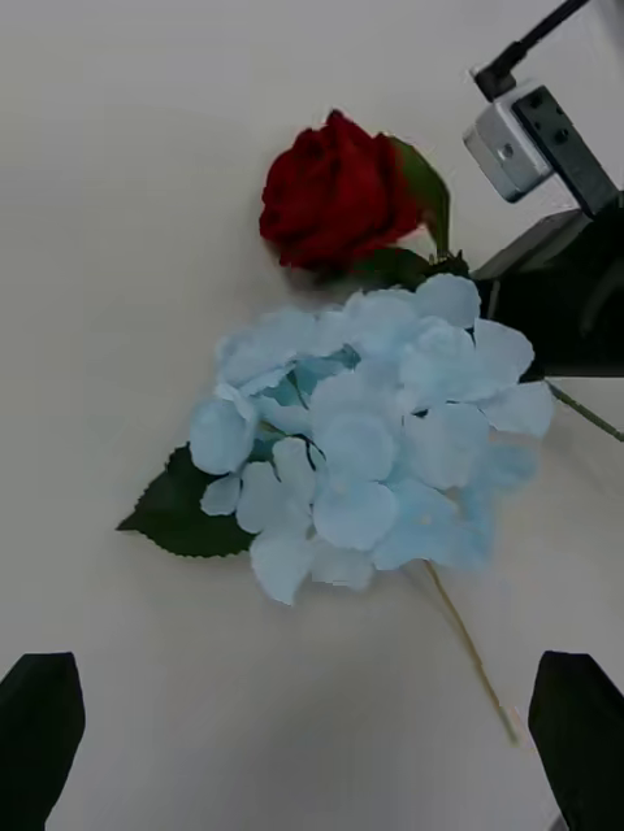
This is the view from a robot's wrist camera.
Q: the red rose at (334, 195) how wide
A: about 3.3 in
